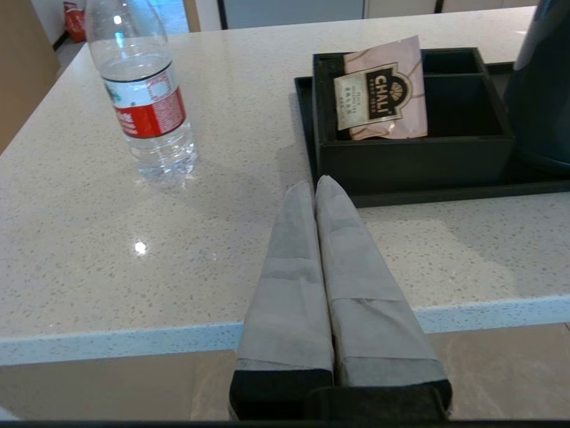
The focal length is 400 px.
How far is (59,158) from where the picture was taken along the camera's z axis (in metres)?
0.453

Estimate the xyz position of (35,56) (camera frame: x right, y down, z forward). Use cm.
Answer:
(-149.2, -93.9, 235.4)

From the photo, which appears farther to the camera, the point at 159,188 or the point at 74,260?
the point at 159,188

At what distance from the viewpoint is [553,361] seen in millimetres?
1187

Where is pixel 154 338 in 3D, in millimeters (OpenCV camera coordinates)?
(-100, 95, 302)

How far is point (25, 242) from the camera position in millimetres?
363

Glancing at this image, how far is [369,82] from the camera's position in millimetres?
360

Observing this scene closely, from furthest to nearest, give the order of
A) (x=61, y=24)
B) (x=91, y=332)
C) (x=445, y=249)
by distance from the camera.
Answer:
(x=61, y=24), (x=445, y=249), (x=91, y=332)

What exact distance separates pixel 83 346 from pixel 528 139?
0.431 metres

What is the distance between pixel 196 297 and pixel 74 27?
3.458m

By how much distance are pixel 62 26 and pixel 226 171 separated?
344.3 cm

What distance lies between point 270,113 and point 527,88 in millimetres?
274

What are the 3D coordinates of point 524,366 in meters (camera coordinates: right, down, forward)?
(0.703, 0.449, 1.180)

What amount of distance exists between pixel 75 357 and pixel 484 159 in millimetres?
376

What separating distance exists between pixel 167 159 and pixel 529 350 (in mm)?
1276

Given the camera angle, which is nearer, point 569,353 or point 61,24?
point 569,353

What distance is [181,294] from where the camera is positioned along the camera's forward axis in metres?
0.316

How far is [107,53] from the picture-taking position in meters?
0.310

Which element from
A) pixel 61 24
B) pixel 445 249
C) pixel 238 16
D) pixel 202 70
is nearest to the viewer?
pixel 445 249

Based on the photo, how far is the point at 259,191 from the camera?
0.396 m

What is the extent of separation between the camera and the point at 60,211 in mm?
389

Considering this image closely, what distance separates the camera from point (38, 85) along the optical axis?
2331mm
